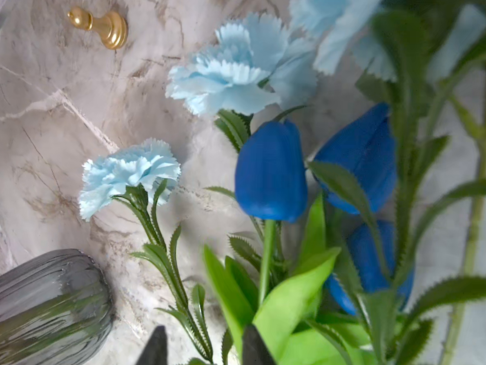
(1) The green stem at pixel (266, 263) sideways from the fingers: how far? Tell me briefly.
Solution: Probably 30 millimetres right.
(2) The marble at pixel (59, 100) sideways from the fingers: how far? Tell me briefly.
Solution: Probably 146 millimetres left.
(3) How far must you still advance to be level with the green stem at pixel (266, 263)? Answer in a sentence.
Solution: That'd be 44 millimetres.
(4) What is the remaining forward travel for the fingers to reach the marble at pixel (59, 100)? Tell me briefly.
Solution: Looks like 214 millimetres.
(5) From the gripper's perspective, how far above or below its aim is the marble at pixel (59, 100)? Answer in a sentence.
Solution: The marble at pixel (59, 100) is 35 millimetres up.
